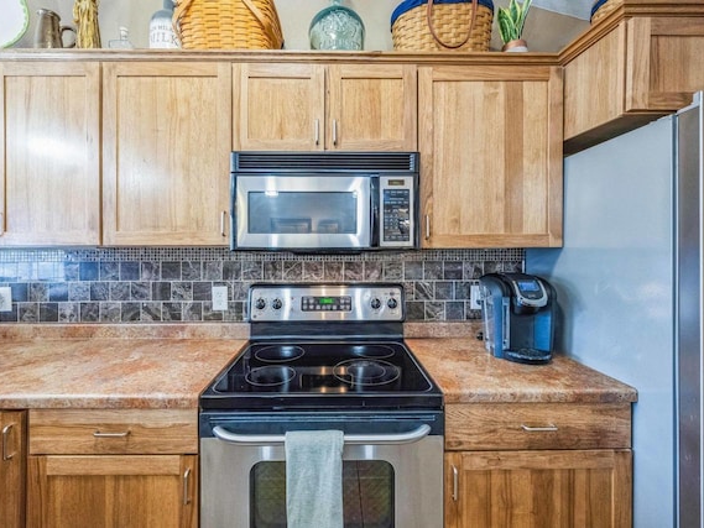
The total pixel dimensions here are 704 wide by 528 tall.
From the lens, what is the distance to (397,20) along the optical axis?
1572mm

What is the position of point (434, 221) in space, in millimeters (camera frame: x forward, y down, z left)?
(1489, -170, -332)

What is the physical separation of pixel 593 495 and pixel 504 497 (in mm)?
272

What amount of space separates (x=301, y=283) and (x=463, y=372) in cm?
82

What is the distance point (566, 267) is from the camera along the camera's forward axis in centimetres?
151

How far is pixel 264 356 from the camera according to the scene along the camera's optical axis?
1.52 meters

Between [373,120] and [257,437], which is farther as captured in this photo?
[373,120]

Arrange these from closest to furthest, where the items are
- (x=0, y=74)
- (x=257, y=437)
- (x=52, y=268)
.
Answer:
1. (x=257, y=437)
2. (x=0, y=74)
3. (x=52, y=268)

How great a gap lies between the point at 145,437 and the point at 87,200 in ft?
3.09

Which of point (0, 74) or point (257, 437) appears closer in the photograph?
point (257, 437)

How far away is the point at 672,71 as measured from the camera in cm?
116

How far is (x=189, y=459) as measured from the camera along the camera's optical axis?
42.0 inches

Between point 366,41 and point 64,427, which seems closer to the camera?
point 64,427

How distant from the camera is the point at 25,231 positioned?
1.40 metres

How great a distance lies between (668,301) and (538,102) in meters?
0.89

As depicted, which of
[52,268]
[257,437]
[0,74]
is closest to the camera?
[257,437]

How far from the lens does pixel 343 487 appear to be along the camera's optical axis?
1.11 metres

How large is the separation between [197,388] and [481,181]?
4.22ft

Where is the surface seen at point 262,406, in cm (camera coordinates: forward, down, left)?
(109, 42, 27)

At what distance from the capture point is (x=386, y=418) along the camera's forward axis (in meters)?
1.11

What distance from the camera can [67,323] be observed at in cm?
169

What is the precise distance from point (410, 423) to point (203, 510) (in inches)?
25.8

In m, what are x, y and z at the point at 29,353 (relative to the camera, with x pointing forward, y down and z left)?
(1.46, 0.36, 1.32)
